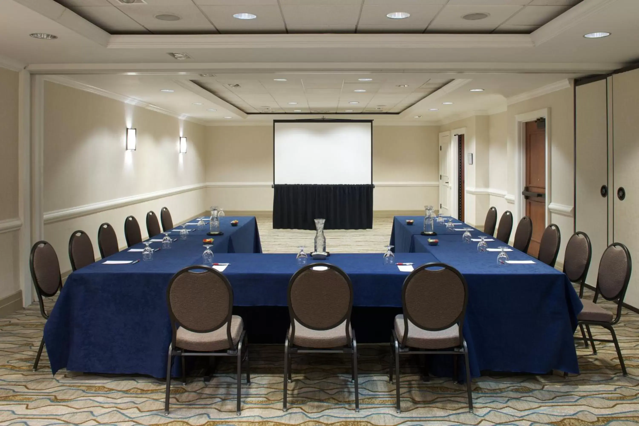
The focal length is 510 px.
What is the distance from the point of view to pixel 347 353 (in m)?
3.99

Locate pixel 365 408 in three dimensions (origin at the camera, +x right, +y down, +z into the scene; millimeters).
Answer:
(282, 1203, 3125)

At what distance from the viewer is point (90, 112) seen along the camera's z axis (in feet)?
23.4

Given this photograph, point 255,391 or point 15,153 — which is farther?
point 15,153

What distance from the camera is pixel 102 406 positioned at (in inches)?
125

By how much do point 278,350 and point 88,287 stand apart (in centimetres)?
151

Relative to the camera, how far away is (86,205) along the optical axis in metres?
7.05

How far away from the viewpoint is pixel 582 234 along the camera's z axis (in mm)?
4188

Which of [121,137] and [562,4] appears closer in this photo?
[562,4]

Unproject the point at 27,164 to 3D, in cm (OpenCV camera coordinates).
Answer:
(-316, -52, 548)

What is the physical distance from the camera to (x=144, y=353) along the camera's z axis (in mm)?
3512

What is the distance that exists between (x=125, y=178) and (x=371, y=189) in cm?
565

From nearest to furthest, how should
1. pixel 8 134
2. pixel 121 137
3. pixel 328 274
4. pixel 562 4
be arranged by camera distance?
pixel 328 274 → pixel 562 4 → pixel 8 134 → pixel 121 137

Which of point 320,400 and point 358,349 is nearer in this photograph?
point 320,400

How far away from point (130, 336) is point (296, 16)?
2.85m

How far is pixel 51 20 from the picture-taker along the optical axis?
3779 mm

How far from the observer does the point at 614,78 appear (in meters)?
5.46

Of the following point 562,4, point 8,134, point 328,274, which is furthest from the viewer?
point 8,134

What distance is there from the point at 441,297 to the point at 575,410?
1.06 m

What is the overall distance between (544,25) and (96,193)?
241 inches

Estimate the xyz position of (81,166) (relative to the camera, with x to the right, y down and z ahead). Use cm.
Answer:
(-324, -63, 688)

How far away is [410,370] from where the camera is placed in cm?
367

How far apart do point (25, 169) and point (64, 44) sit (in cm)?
163
